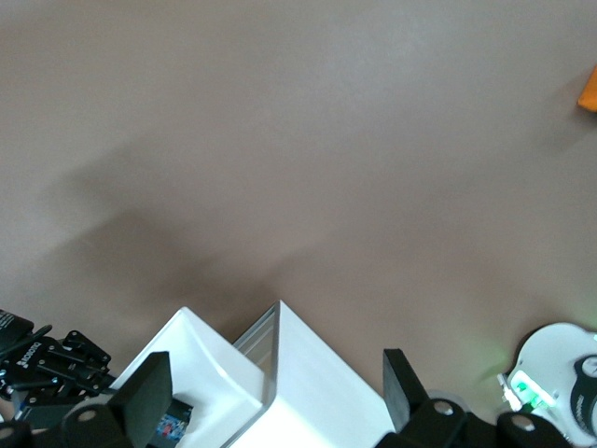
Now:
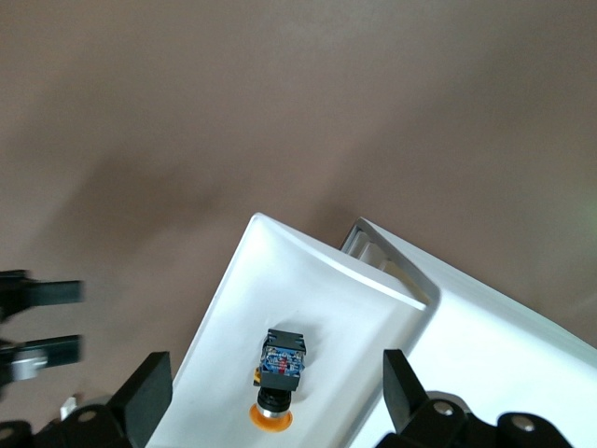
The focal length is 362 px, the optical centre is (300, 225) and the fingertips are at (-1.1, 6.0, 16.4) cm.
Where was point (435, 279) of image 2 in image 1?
[280, 384]
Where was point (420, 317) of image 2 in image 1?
[255, 414]
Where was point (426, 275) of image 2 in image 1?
[277, 379]
